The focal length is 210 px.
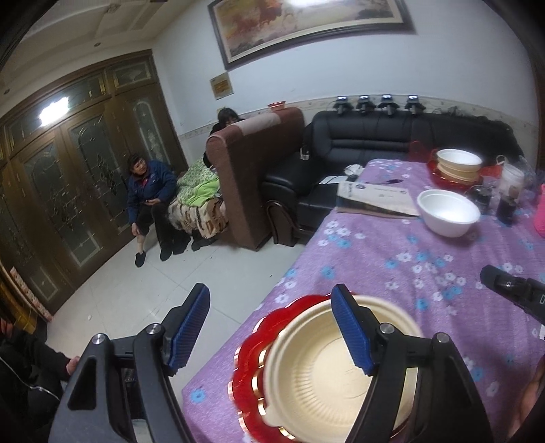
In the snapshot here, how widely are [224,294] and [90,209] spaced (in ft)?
6.883

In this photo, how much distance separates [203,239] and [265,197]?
73.4cm

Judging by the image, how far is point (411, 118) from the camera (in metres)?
1.041

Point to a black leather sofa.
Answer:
[368, 143]

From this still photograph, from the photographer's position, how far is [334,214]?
0.425 meters

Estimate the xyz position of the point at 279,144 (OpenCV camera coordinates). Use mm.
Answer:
(66, -625, 1438)

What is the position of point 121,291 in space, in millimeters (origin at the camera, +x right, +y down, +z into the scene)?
(-1380, 567, 1536)

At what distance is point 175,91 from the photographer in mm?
2254

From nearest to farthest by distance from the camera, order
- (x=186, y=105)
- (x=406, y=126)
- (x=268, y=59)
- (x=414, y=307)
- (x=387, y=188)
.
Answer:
(x=414, y=307) → (x=387, y=188) → (x=406, y=126) → (x=268, y=59) → (x=186, y=105)

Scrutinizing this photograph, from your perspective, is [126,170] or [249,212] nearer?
[249,212]

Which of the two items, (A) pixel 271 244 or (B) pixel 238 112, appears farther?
(B) pixel 238 112

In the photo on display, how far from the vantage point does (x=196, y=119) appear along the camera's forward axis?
2397mm

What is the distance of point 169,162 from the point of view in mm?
2727

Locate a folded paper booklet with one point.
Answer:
(371,201)

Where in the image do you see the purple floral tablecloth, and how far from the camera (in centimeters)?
(392, 266), 29.1 centimeters

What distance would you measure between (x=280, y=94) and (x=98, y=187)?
2.336 metres

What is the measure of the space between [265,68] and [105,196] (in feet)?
7.684

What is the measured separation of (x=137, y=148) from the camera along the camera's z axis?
2.248 m

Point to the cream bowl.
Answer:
(327, 375)

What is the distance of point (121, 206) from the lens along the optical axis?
7.288 feet

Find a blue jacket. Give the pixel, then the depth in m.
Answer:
[148, 191], 1.732 m

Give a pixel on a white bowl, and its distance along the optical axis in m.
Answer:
(448, 211), 0.330 m

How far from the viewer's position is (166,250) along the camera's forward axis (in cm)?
181.3
